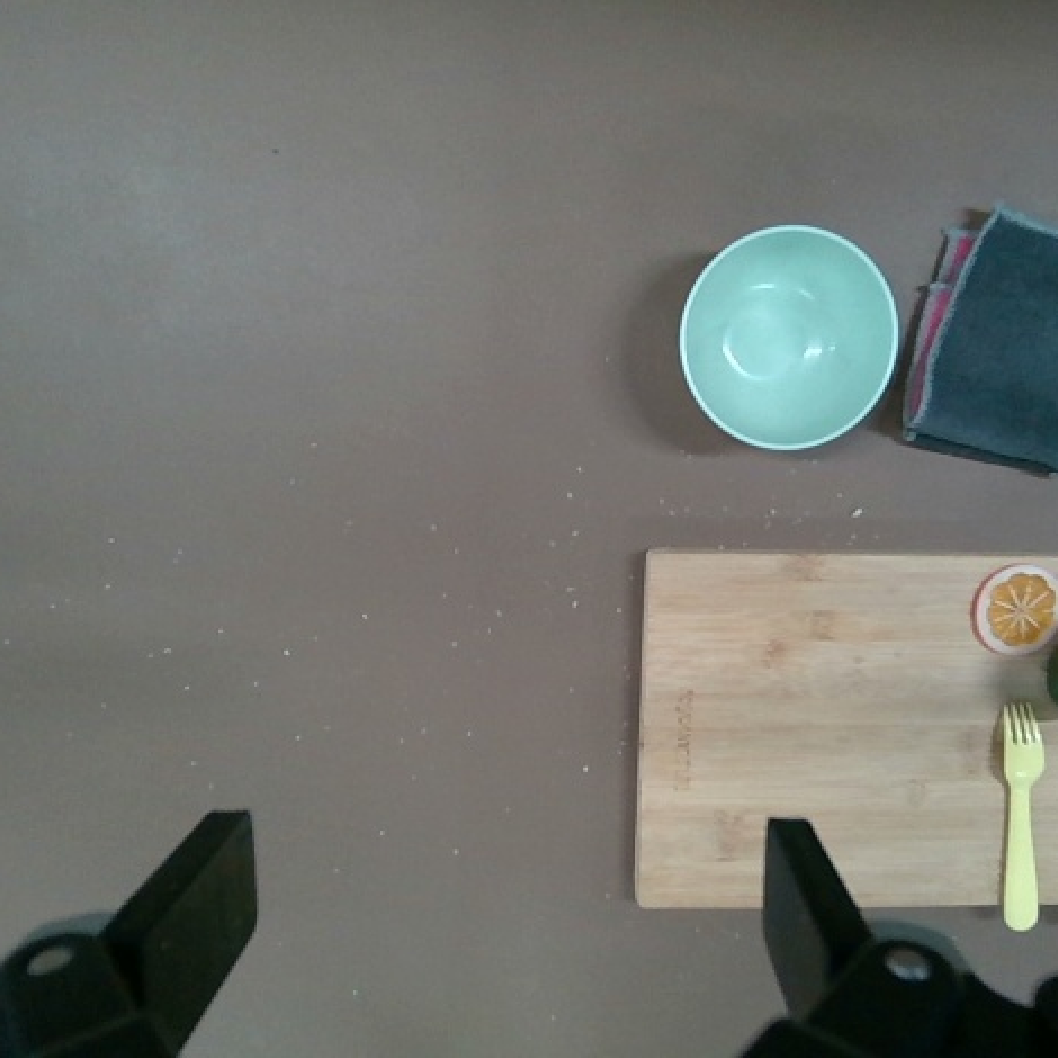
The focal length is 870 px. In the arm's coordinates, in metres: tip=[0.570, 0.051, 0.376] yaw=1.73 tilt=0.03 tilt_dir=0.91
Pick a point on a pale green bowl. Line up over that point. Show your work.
Pale green bowl: pixel (786, 327)
Going straight down, the gripper lands at: (539, 535)
Gap right in the image ≈ 0.146 m
Gap up in the image ≈ 0.122 m
Image right, in the arm's axes = (cos(yaw), sin(yaw)) = (cos(1.73), sin(1.73)) = (-0.159, 0.987)
Image up, in the arm's axes = (-sin(yaw), cos(yaw)) = (-0.987, -0.159)
Move = gap right × image right + gap up × image up = 0.146 × (-0.159, 0.987) + 0.122 × (-0.987, -0.159) = (-0.144, 0.125) m
New position = tip + move = (0.570, 0.051) + (-0.144, 0.125) = (0.426, 0.176) m
Length of the move = √((-0.144)² + 0.125²) = 0.191 m
Lined up already (within 0.02 m)? 0.191 ≥ 0.02, so no
